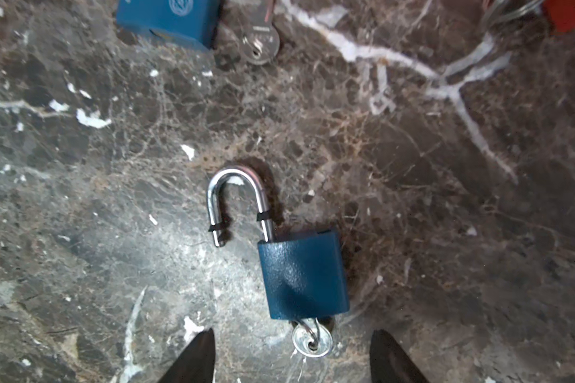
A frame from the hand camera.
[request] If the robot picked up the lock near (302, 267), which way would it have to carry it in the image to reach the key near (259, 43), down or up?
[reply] Up.
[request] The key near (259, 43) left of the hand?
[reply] Yes.
